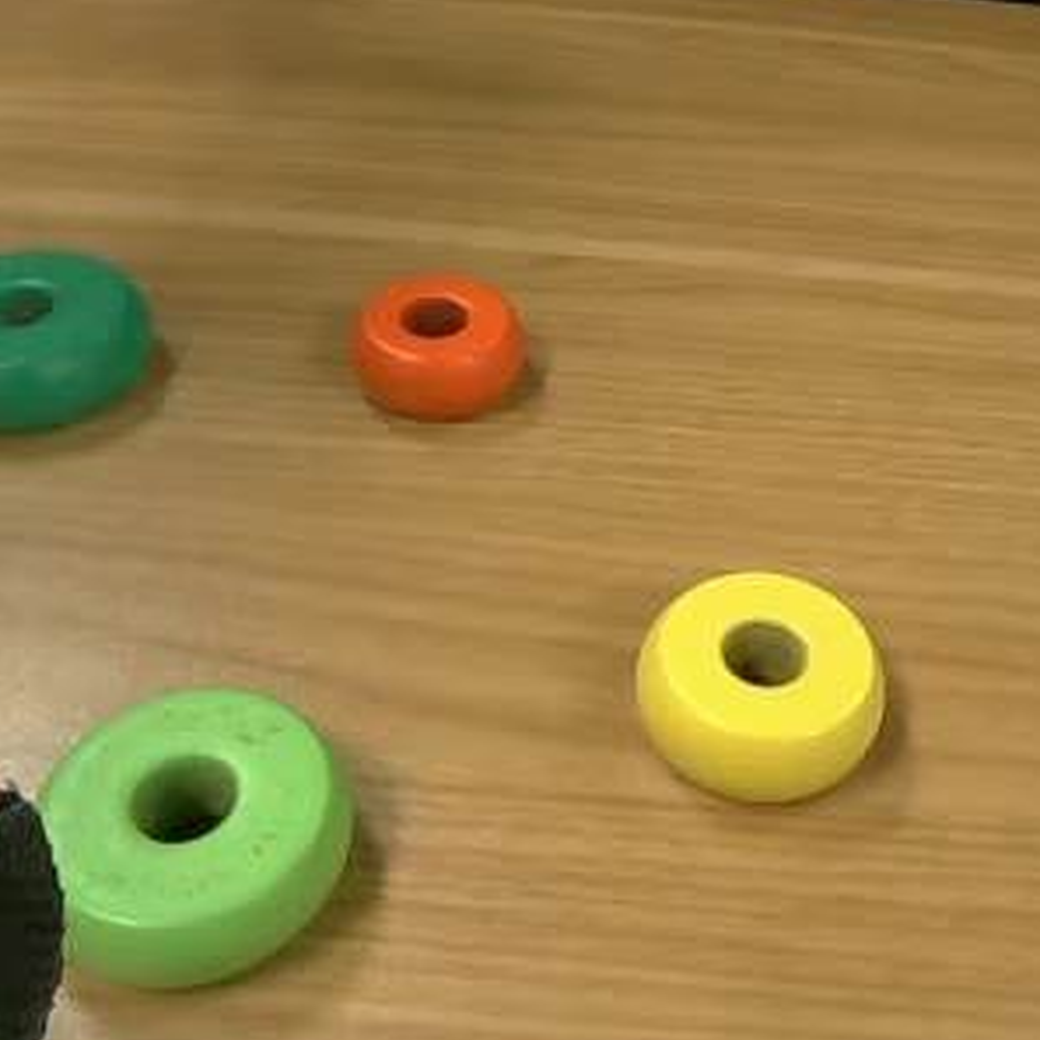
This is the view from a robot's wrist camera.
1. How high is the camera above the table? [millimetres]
226
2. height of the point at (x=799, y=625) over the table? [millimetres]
20
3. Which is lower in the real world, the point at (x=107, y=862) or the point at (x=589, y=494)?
point at (x=589, y=494)
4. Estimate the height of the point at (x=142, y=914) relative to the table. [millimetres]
21
